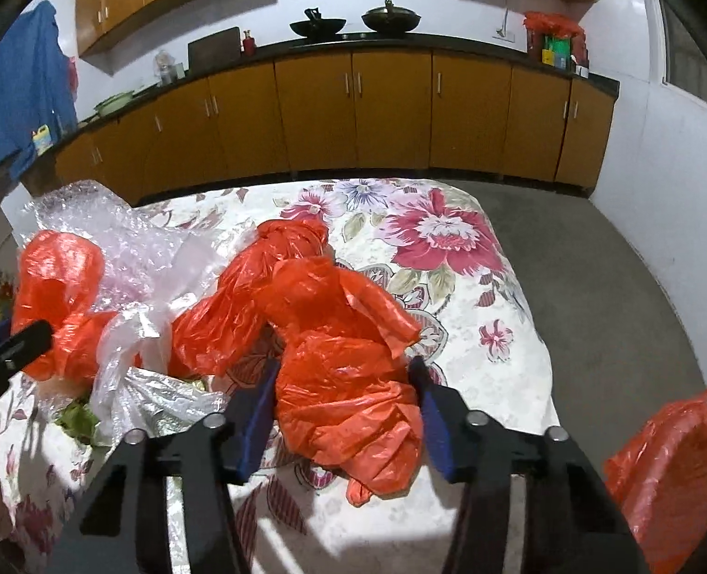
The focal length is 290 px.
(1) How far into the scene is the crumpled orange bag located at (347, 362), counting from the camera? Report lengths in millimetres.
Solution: The z-distance from the camera to the crumpled orange bag located at (347, 362) is 91 mm.
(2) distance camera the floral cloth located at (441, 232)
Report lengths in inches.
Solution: The floral cloth located at (441, 232) is at a depth of 9.2 in.
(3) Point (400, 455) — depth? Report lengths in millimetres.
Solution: Point (400, 455) is at a depth of 90 mm.
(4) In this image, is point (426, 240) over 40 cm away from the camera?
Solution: No
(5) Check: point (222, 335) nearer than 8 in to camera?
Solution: Yes
